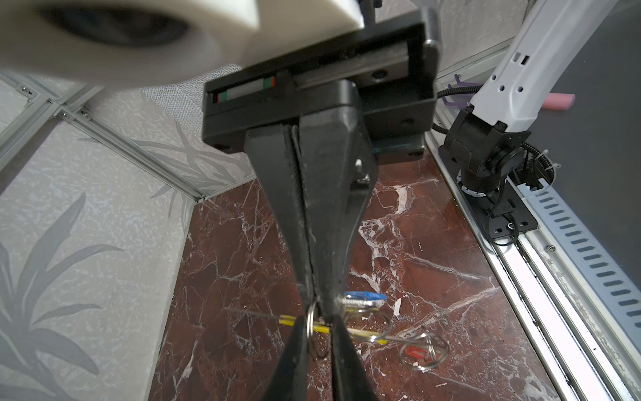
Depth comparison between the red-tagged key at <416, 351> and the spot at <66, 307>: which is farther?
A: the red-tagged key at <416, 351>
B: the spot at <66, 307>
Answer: B
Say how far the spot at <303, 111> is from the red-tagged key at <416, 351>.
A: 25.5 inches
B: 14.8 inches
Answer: B
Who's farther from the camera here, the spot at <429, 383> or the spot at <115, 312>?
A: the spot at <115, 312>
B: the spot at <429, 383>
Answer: A
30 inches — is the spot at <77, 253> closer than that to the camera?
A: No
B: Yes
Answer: B
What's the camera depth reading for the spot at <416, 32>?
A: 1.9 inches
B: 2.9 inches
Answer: B
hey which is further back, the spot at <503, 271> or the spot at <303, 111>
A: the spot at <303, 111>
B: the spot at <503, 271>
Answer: B
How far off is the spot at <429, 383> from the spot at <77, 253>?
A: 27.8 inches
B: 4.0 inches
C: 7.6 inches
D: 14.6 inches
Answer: A
